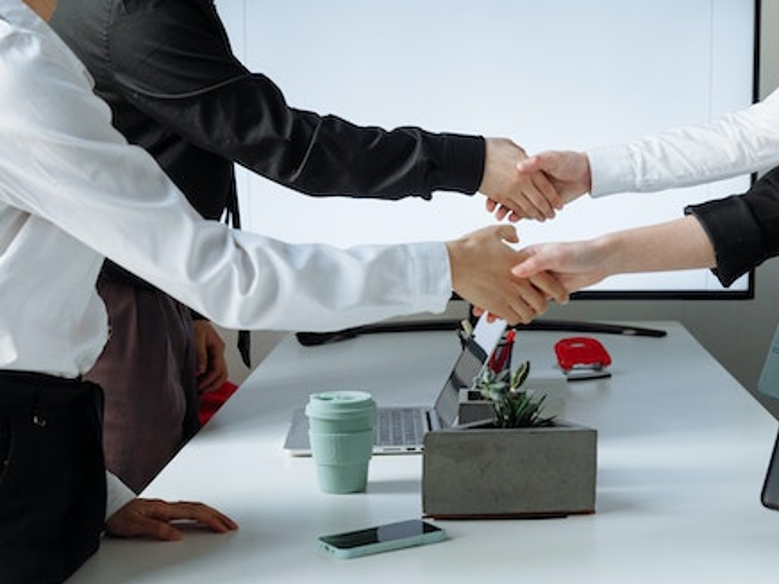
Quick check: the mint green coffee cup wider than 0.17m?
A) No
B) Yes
A)
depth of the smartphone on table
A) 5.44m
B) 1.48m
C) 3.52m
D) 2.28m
D)
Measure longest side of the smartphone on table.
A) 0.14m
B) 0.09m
A)
